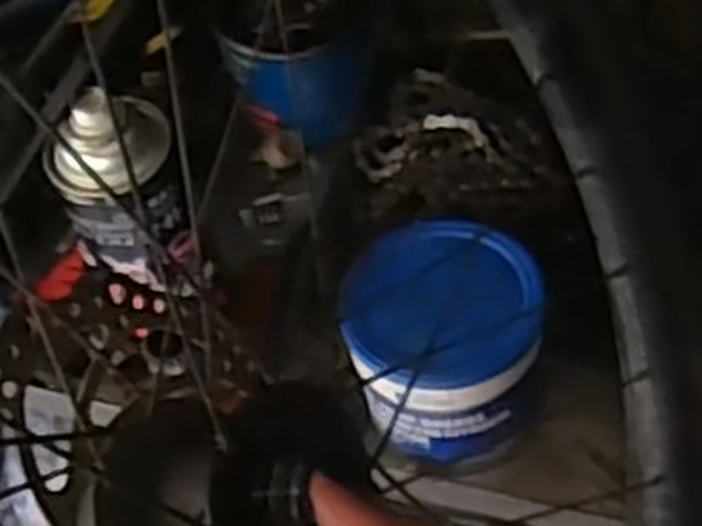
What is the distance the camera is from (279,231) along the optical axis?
753 mm

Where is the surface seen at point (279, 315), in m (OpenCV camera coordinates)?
(-0.042, 0.032, 0.722)

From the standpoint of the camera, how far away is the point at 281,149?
30.24 inches

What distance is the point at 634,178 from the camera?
0.568 metres

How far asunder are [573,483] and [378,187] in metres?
0.235

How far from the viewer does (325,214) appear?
0.760 m

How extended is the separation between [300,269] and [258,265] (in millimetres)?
29

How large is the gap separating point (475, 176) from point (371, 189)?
2.72 inches

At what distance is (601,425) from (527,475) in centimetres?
4.9

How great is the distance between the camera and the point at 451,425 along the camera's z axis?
60.7cm

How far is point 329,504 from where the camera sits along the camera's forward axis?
0.331 metres

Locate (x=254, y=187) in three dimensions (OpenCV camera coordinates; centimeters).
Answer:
(-6.1, -4.9, 77.6)

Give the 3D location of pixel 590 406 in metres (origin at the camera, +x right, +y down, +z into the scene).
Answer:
(0.134, 0.081, 0.650)

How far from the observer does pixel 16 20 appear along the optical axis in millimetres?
759

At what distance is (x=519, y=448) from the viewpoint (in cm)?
65.1

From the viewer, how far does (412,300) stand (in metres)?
0.597
